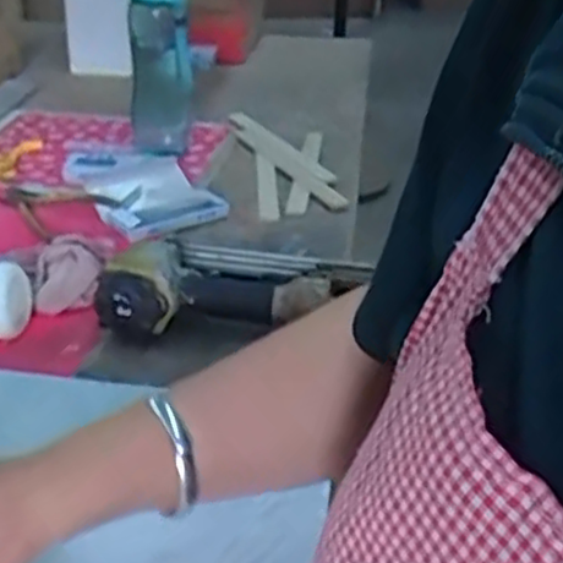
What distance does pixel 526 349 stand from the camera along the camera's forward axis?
21.7 centimetres

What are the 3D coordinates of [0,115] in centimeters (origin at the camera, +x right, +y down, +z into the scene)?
(-42.0, -24.8, 126.9)

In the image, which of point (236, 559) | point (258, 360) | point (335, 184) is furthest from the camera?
point (335, 184)

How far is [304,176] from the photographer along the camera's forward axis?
3.505 ft

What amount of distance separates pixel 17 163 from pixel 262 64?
0.616 metres

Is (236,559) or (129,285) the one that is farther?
(129,285)

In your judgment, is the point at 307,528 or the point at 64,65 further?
the point at 64,65

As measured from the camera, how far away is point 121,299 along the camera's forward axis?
2.291 feet

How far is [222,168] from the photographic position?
1.089 metres

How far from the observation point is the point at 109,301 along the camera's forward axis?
27.70 inches

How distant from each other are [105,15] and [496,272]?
1.374 metres

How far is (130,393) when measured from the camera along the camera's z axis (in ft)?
2.128

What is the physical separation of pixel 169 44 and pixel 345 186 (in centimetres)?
27.5

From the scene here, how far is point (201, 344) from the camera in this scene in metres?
0.710

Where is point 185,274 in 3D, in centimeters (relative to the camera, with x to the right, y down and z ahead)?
(-8.4, -0.6, 74.2)

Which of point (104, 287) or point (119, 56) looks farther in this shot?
point (119, 56)

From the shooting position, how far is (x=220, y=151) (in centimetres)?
114.0

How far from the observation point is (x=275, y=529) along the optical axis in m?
0.523

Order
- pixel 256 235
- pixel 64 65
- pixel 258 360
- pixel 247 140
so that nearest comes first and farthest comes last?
pixel 258 360 → pixel 256 235 → pixel 247 140 → pixel 64 65

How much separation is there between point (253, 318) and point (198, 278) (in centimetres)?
6.1

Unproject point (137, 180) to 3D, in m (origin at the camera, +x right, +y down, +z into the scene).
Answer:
(-0.171, -0.120, 1.014)

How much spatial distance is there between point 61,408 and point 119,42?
3.327ft

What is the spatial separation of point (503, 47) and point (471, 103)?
2.0 centimetres
